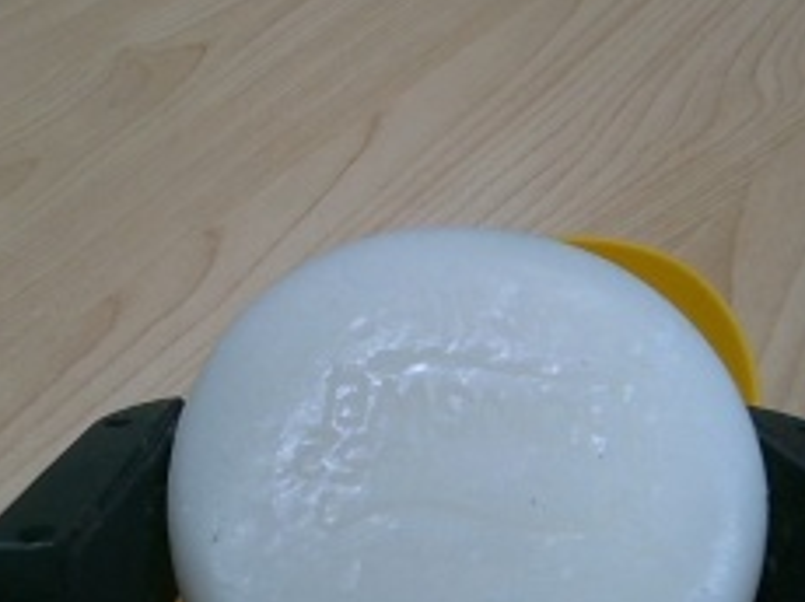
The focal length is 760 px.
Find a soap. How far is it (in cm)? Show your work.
Pixel: (470, 481)
Edges: (169, 516), (764, 516)
Apparent size = 764 - 169 = 595 px
True size: about 6.1 cm
Distance = focal length * true size / apparent size = 760 * 6.1 / 595 = 7.8 cm
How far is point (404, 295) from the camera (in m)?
0.083
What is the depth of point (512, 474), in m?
0.075
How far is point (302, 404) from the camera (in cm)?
7.9
